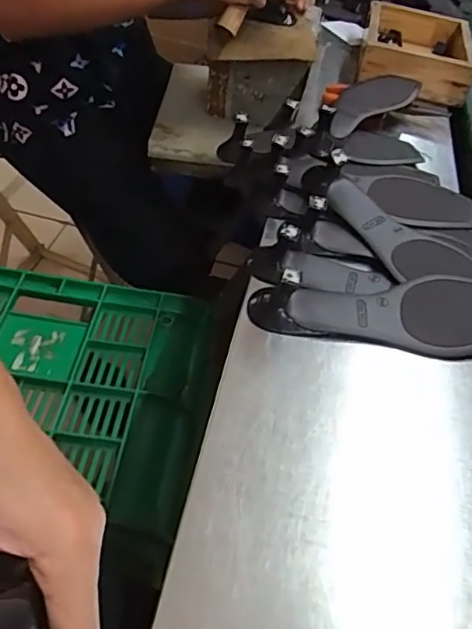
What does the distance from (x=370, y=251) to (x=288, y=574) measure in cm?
28.3

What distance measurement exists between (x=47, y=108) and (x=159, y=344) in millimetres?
422

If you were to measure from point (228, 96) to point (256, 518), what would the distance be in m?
0.69

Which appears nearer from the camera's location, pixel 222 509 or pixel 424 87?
pixel 222 509

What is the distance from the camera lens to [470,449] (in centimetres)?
40.5

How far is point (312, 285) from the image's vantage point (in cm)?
47.8

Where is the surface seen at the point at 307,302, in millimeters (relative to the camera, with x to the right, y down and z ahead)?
(59, -11, 465)

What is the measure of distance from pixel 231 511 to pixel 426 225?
0.33 metres

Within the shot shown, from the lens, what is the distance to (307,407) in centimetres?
40.6

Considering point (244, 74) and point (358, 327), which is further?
point (244, 74)

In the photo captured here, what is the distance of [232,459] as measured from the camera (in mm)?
377

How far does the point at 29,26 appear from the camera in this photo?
702 millimetres

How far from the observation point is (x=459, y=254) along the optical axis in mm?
519

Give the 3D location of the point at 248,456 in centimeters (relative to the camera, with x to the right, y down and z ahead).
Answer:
(0.8, 9.1, 38.0)

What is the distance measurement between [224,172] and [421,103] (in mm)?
301

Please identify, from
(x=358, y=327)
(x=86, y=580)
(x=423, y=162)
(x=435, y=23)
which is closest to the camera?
(x=86, y=580)

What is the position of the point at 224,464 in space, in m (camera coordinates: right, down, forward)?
(-0.007, 0.095, 0.375)

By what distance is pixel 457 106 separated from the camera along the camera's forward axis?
75.4 centimetres

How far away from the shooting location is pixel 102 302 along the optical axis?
73.8 cm

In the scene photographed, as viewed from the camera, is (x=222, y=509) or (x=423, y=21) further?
(x=423, y=21)

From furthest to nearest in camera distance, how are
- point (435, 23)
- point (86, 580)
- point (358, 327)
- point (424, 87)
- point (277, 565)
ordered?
point (435, 23), point (424, 87), point (358, 327), point (277, 565), point (86, 580)

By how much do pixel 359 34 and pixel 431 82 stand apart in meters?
0.23

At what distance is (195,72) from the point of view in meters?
0.99
